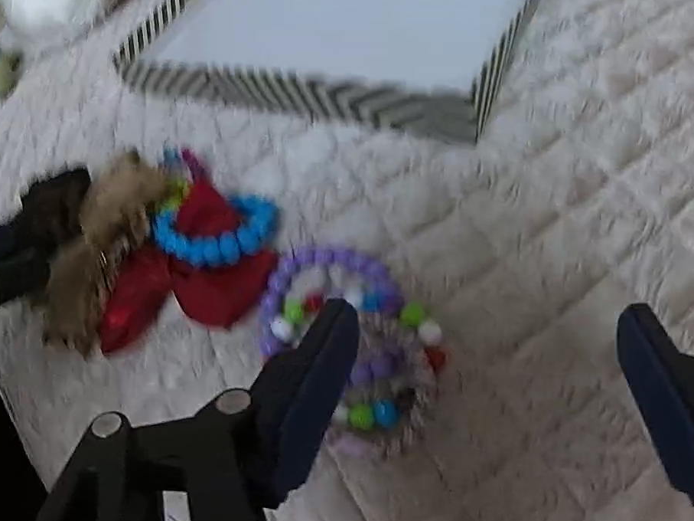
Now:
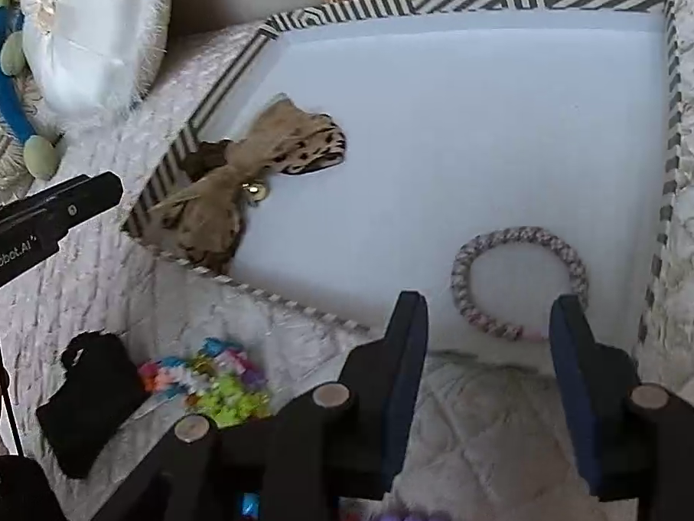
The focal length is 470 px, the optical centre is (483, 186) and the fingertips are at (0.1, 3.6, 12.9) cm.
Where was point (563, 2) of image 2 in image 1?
out of view
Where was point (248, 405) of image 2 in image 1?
[191, 194]
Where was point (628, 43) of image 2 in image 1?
out of view
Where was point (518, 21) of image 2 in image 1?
out of view
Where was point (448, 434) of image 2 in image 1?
[357, 188]
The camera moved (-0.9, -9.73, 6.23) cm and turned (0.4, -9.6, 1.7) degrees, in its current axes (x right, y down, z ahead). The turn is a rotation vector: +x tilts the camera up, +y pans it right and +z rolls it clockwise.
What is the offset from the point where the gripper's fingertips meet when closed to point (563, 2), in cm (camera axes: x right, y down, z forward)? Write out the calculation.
In image 1: out of view, so can't triangulate
Depth ≈ 28.3 cm
Right of the camera ≈ 5.1 cm
Down from the camera ≈ -11.8 cm
From the fingertips = (right, down, depth) - fingertips = (5.1, -11.8, 28.3) - (0.1, 3.6, 12.9) = (5.0, -15.4, 15.4) cm
Is that point where the fingertips would close? no
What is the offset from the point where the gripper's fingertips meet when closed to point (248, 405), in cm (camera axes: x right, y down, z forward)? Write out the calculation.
In image 1: (191, 194)
Lens distortion: too large to triangulate
Depth ≈ 19.0 cm
Right of the camera ≈ -11.5 cm
Down from the camera ≈ 10.7 cm
From the fingertips = (right, down, depth) - fingertips = (-11.5, 10.7, 19.0) - (0.1, 3.6, 12.9) = (-11.6, 7.1, 6.1) cm
Is that point where the fingertips would close? no
